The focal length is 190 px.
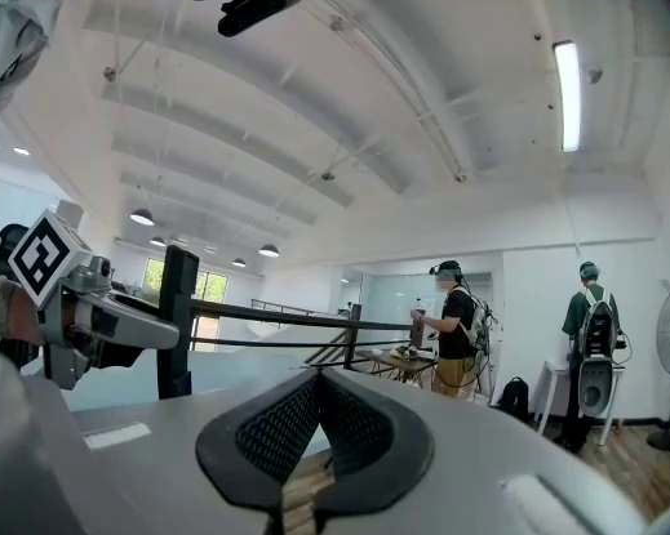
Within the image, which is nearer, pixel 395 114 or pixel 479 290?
pixel 395 114

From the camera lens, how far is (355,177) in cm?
365.9

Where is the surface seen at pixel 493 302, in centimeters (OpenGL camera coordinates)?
(335.0, -70.5, -346.1)

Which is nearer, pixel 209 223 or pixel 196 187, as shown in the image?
pixel 196 187

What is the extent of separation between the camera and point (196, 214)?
16.717 ft

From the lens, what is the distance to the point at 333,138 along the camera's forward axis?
2527 millimetres

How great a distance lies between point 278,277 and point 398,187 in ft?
15.069

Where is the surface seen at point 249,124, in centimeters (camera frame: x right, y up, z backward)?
(-134.6, 235.2, -258.6)

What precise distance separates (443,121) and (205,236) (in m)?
6.812

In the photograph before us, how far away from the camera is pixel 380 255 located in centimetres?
373.6

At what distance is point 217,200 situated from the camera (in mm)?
4706

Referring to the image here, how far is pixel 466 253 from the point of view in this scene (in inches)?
102.69

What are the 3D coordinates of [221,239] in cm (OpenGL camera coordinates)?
(-386.2, 99.6, -597.7)

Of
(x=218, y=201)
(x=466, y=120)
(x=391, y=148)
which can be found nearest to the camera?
(x=466, y=120)

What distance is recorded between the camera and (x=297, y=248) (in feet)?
19.574

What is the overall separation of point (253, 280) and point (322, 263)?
327.9 cm

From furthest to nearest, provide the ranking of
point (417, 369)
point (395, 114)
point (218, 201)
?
point (218, 201)
point (395, 114)
point (417, 369)

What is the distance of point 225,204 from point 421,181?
4.977 m

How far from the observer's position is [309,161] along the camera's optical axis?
3.423 m

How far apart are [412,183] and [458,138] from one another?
54.31 inches

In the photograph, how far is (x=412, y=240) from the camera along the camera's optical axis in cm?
330.3

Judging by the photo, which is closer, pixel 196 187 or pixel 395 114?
pixel 395 114

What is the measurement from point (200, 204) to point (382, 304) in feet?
19.215
